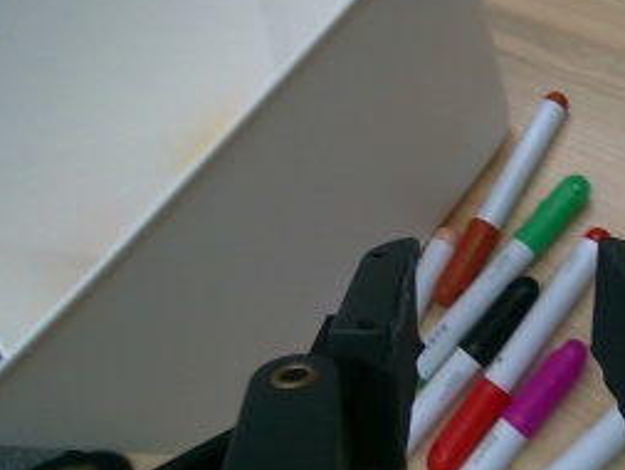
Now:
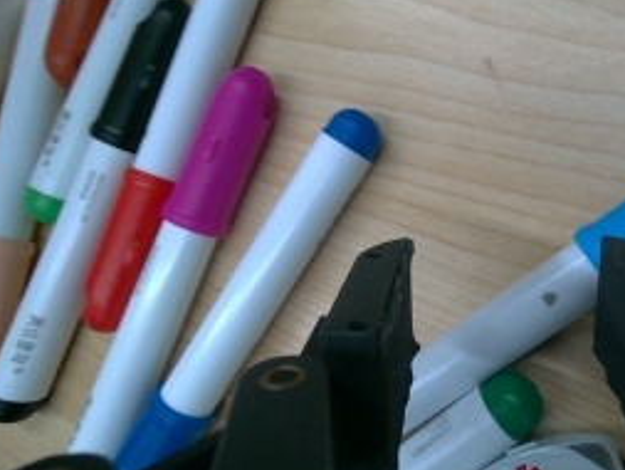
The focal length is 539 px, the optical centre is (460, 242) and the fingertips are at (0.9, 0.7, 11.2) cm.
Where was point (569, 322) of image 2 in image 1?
out of view
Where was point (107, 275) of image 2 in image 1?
[451, 441]
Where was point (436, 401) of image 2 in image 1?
out of view
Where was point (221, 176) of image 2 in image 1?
[543, 402]
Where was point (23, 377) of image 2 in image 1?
out of view
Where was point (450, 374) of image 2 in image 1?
out of view
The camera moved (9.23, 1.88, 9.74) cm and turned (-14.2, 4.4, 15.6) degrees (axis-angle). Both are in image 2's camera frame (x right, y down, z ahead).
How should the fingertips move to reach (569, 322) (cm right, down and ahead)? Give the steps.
In image 1: out of view, so can't triangulate
Depth by eye ≈ 11.8 cm
Right of the camera = (x - centre x) · depth / focal length = (569 - 460) · 11.8 / 539 = 2.4 cm
Down from the camera = (y - centre y) · depth / focal length = (322 - 242) · 11.8 / 539 = 1.8 cm
From the fingertips = (right, down, depth) - fingertips = (2.4, 1.8, 11.8) - (0.9, 0.7, 11.2) = (1.5, 1.1, 0.6) cm
Would the fingertips close on that exact spot? maybe
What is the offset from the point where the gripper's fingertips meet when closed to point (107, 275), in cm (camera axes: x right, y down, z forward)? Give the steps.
In image 1: (451, 441)
Lens distortion: small
Corrected for the turn = (451, 441) rotated by (14.2, -4.4, -15.6) degrees = (445, 302)
Disparity in x = 445 - 107 = 338 px
Pixels from centre = 445 - 460 = -15 px
Depth = (focal length · move right - pixels from centre · move ahead) / disparity = (539 · 9.23 - (-15) · 9.74) / 338 = (4974.97 - (-146.1)) / 338 = 5121.07 / 338 = 15.2 cm
Right of the camera = (x - centre x) · depth / focal length = (107 - 460) · 15.2 / 539 = -10.0 cm
Down from the camera = (y - centre y) · depth / focal length = (275 - 242) · 15.2 / 539 = 0.9 cm
From the fingertips = (right, down, depth) - fingertips = (-10.0, 0.9, 15.2) - (0.9, 0.7, 11.2) = (-10.9, 0.2, 4.0) cm
Would the fingertips close on that exact spot? no
